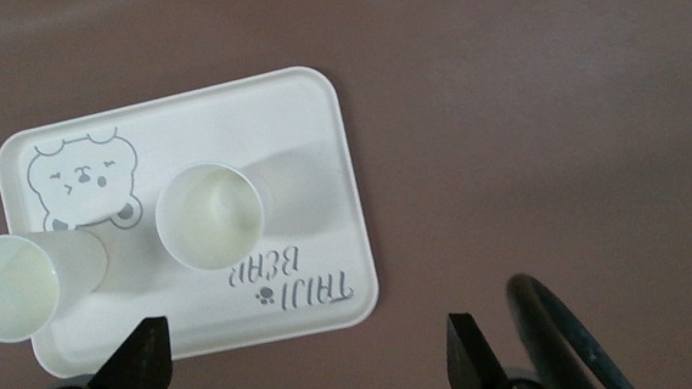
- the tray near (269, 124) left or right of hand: left
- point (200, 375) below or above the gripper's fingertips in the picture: below
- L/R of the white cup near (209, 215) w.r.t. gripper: left
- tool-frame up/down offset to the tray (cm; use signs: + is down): -5.3
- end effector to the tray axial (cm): 24.8
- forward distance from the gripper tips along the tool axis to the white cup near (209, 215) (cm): 24.3
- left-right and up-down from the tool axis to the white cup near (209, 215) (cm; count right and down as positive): [-9.8, 2.5]
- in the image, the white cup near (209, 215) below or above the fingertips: above
